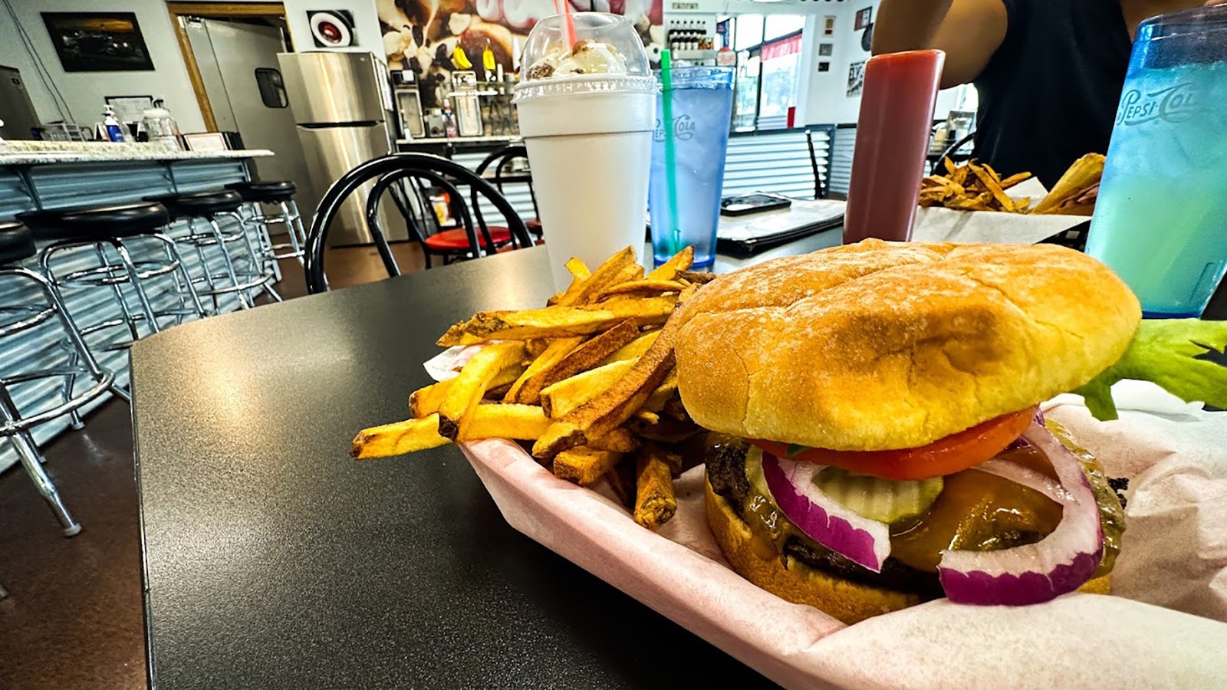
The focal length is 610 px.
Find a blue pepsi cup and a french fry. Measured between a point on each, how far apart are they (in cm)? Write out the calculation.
Blue pepsi cup: at (690, 162), depth ≈ 41.4 cm
French fry: at (557, 320), depth ≈ 22.4 cm
Gap in the image plane ≈ 13.6 cm
Depth gap = 41.4 - 22.4 = 19.0 cm
Total distance = sqrt(gap in the image plane^2 + depth gap^2) = sqrt(13.6^2 + 19.0^2) = 23.4 cm
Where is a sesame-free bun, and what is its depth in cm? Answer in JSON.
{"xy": [897, 339], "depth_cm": 16.0}
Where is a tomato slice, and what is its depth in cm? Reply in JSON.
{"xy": [924, 455], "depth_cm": 16.7}
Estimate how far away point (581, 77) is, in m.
0.307
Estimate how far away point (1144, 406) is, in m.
0.205
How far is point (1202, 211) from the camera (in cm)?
26.9
